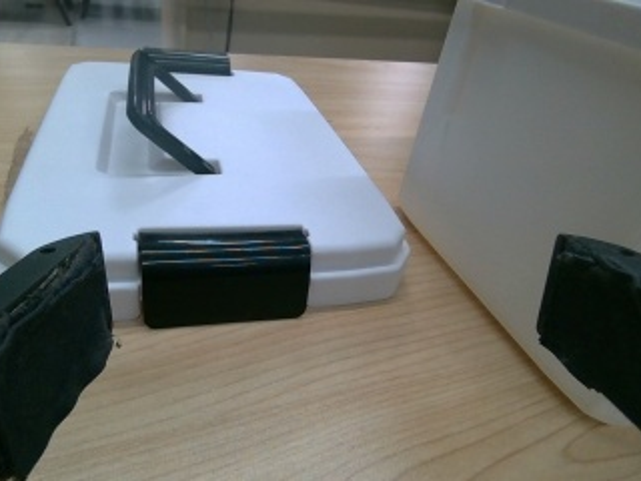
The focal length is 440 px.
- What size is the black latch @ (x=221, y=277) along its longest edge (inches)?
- around 2.6 in
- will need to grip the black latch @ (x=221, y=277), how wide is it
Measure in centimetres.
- around 3.7 cm
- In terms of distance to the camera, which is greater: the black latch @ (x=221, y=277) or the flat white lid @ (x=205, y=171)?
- the flat white lid
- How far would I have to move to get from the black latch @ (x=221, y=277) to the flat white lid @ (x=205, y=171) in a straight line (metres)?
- around 0.068 m
